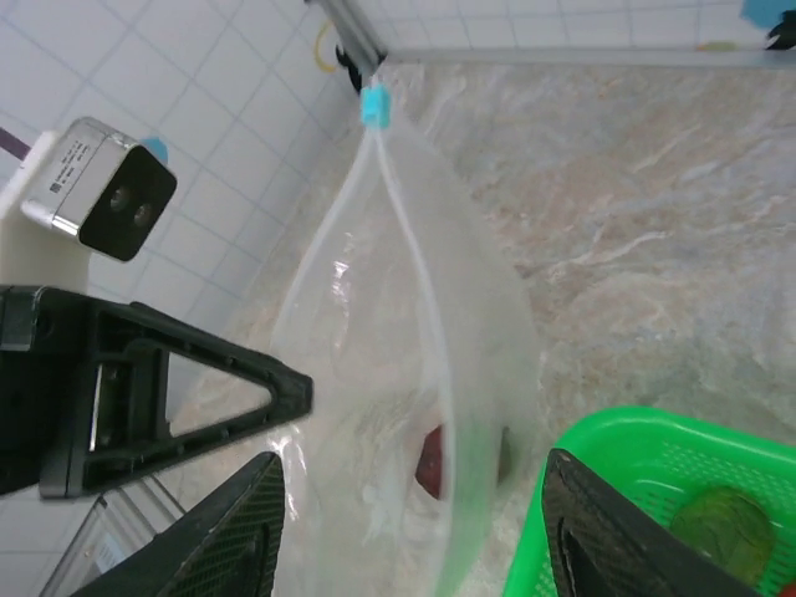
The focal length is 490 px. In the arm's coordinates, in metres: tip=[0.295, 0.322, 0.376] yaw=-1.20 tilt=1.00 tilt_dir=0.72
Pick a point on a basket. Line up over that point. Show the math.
Basket: pixel (659, 457)
Going straight down, the gripper lands at: (629, 523)
Gap right in the image ≈ 0.033 m
Gap up in the image ≈ 0.043 m
Image right, in the arm's axes = (cos(yaw), sin(yaw)) = (cos(-1.20), sin(-1.20)) = (0.362, -0.932)
Image up, in the arm's axes = (-sin(yaw), cos(yaw)) = (0.932, 0.362)
Move = gap right × image right + gap up × image up = 0.033 × (0.362, -0.932) + 0.043 × (0.932, 0.362) = (0.052, -0.015) m
Goal = tip + move = (0.295, 0.322) + (0.052, -0.015) = (0.347, 0.307) m
Length of the move = √(0.052² + (-0.015)²) = 0.054 m
Already lined up (within 0.02 m)? 0.054 ≥ 0.02, so no
